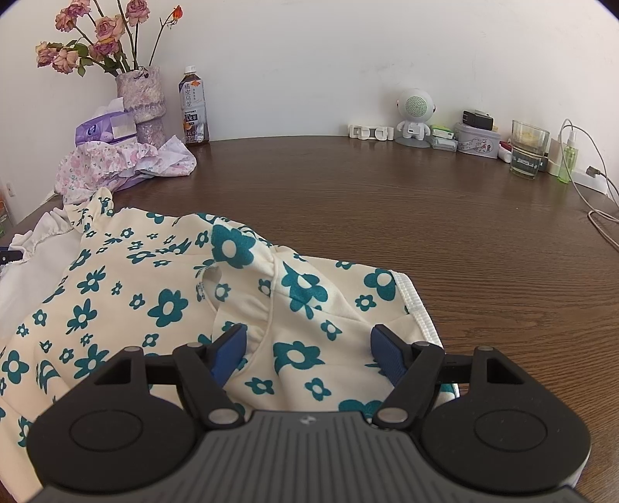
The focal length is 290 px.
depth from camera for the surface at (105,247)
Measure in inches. 9.5 in
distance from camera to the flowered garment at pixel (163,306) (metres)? 0.188 m
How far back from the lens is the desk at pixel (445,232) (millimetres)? 272 mm
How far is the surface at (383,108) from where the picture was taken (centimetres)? 60.9 cm
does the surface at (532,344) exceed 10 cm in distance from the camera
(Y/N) Y
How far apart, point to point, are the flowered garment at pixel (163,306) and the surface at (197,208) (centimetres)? 17.9 cm
